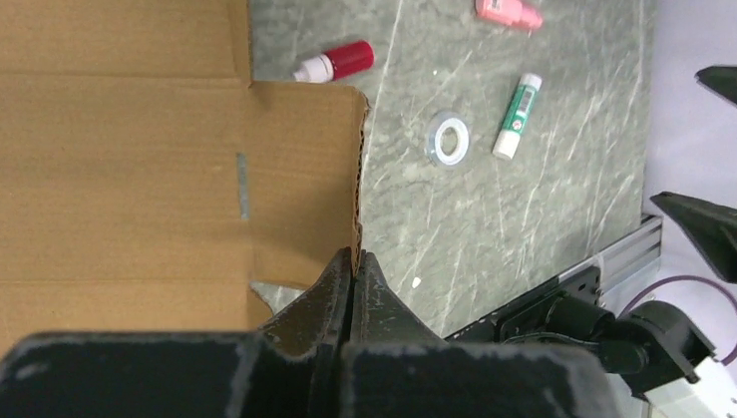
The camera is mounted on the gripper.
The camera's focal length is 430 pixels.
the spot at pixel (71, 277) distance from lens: 23.3 centimeters.
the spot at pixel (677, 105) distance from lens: 58.9 centimeters.
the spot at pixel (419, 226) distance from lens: 37.7 centimeters.
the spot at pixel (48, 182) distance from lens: 22.0 centimeters.
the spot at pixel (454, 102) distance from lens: 37.3 centimeters.
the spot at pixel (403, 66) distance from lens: 33.7 centimeters.
